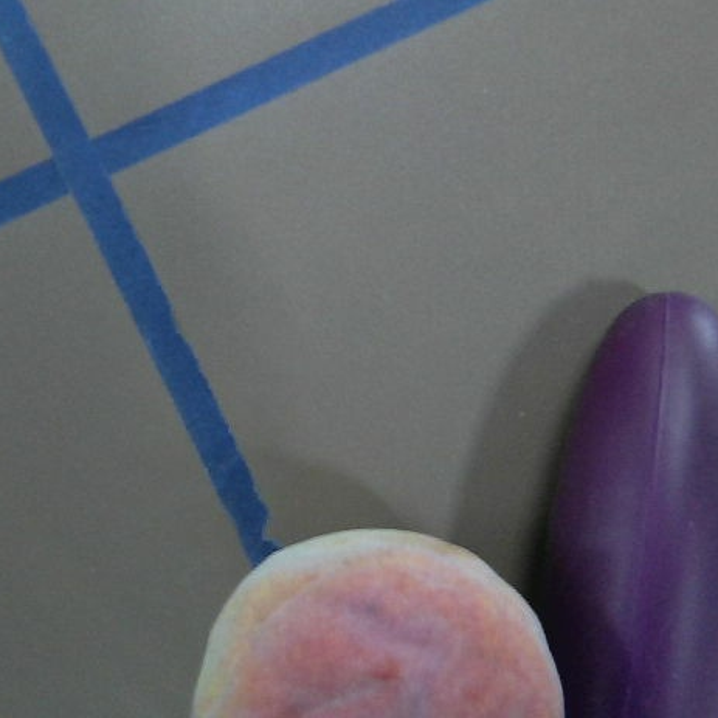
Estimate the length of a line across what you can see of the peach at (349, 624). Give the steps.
Physical size ≈ 6.2 cm
Opposite edges: (214, 624), (538, 624)
Size in pixels = 538 - 214 = 324 px
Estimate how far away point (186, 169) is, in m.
0.178
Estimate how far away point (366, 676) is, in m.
0.120
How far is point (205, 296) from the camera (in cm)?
17.9
